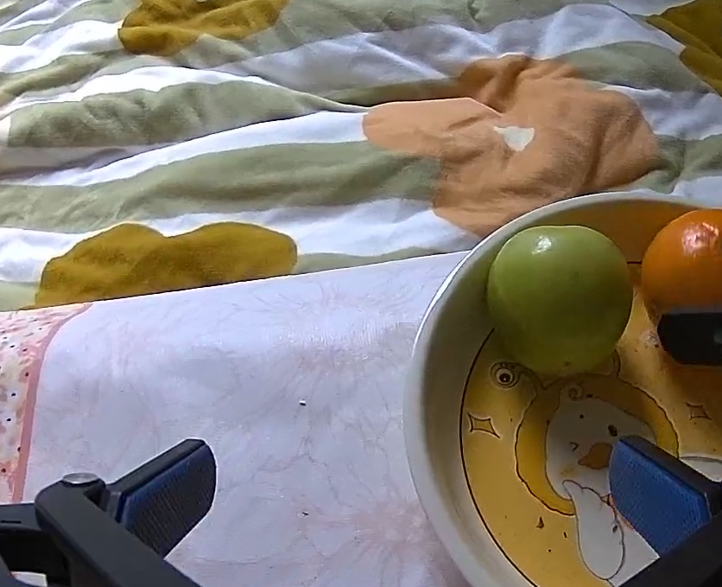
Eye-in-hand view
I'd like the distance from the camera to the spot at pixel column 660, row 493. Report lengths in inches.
4.3 inches
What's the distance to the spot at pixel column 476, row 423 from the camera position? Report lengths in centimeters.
23.2 centimeters
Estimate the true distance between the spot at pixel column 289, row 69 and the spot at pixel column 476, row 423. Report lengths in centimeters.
56.1 centimeters
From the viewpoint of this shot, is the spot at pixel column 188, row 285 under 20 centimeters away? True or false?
False
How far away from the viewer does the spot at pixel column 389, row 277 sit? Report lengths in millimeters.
303 millimeters
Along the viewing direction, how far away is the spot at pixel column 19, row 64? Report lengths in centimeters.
77.3 centimeters
